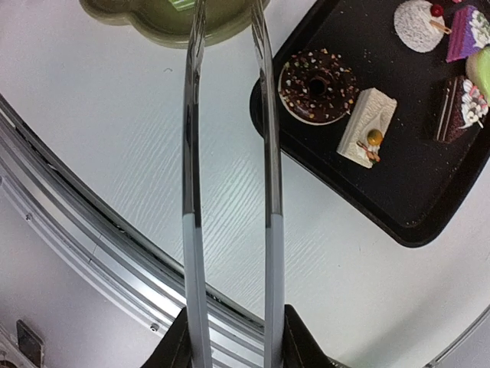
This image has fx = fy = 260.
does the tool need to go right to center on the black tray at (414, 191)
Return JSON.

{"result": true}

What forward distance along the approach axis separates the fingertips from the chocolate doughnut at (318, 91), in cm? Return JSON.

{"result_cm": 16.1}

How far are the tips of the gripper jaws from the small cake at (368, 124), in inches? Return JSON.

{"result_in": 7.2}

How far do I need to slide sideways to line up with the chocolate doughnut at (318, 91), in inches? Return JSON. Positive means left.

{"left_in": -2.8}

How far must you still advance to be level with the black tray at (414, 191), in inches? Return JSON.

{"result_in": 5.7}

